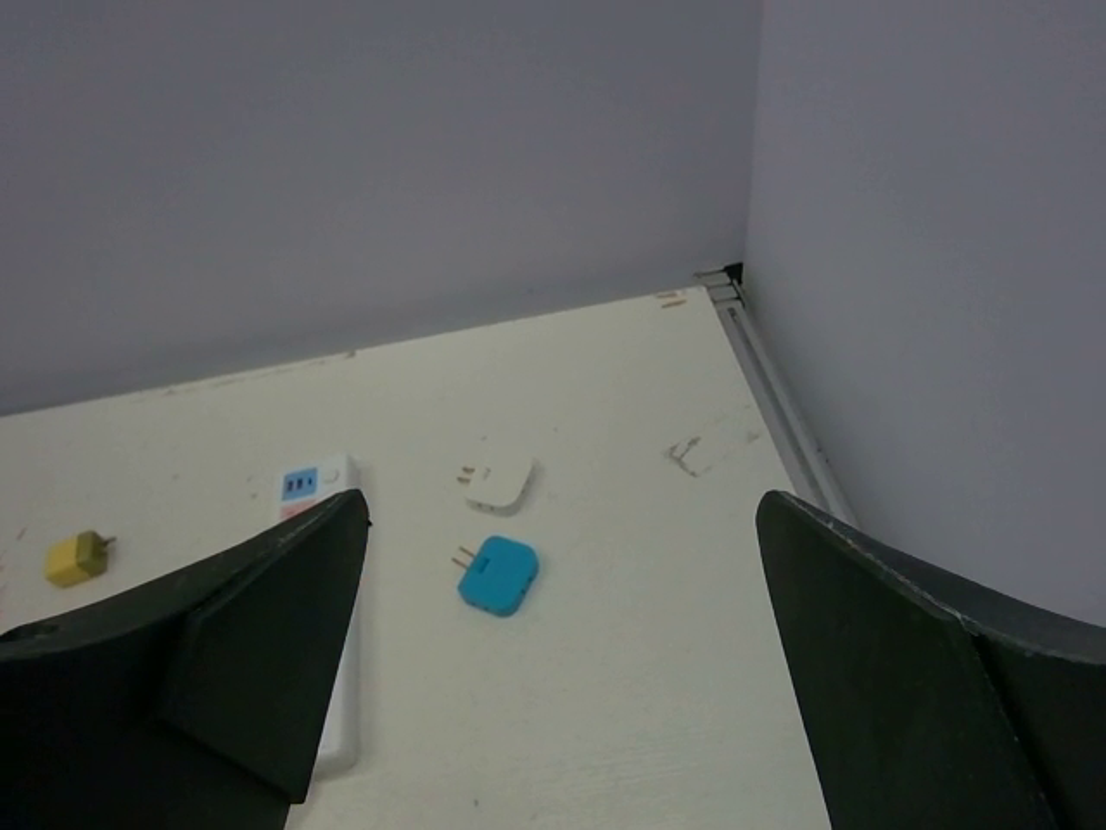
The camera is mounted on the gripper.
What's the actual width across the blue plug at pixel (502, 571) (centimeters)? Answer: The blue plug at pixel (502, 571): about 5.8 cm.
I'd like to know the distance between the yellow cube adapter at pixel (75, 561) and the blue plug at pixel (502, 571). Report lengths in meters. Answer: roughly 0.418 m
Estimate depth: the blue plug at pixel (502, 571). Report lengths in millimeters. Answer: It's roughly 590 mm from the lens.
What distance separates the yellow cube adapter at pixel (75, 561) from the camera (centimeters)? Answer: Looks like 64.3 cm.
